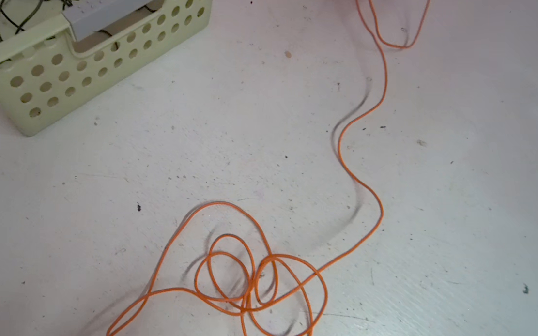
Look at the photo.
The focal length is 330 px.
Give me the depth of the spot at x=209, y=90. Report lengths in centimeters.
about 29cm

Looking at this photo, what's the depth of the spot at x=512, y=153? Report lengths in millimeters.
about 332mm

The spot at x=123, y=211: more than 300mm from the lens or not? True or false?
false

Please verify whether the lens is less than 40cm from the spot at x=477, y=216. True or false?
true

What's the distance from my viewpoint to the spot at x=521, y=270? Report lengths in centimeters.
about 28cm

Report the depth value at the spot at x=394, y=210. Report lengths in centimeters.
about 28cm

